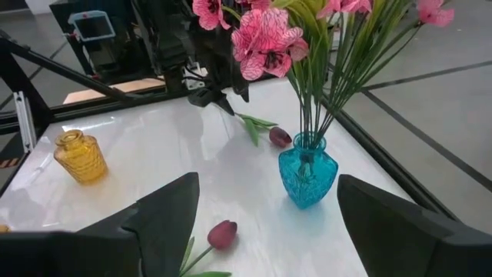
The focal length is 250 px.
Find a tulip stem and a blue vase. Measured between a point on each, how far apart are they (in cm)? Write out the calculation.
Tulip stem: pixel (209, 249), depth: about 36.2 cm
Blue vase: pixel (308, 168), depth: about 35.7 cm
Gap in the image plane: about 18.7 cm
Depth gap = 36.2 - 35.7 = 0.5 cm
Distance = sqrt(gap in the image plane^2 + depth gap^2) = sqrt(18.7^2 + 0.5^2) = 18.7 cm
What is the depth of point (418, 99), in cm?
209.8
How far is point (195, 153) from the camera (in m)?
0.54
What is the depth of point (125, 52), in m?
2.84
